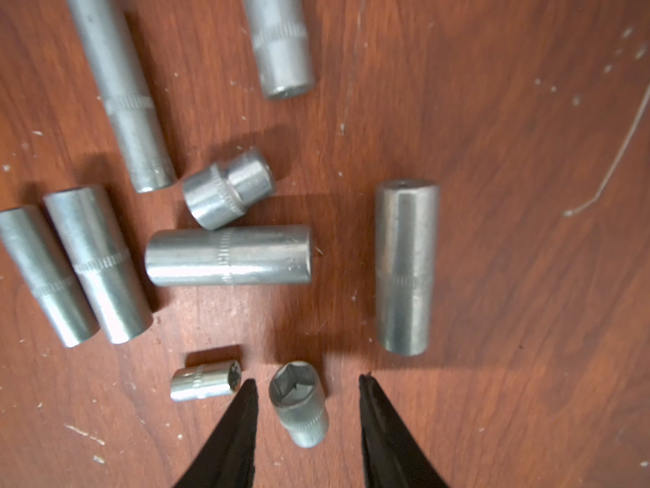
Determine the distance from the surface at x=189, y=127 to the short socket located at x=301, y=404. Report lengths in m. Format: JSON Answer: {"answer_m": 0.087}
What's the depth to the surface at x=132, y=271 (m)? Format: JSON Answer: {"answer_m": 0.088}
In three-dimensional space, how far apart are the surface at x=132, y=271 and the surface at x=249, y=461 (m)? Format: JSON Answer: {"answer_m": 0.067}
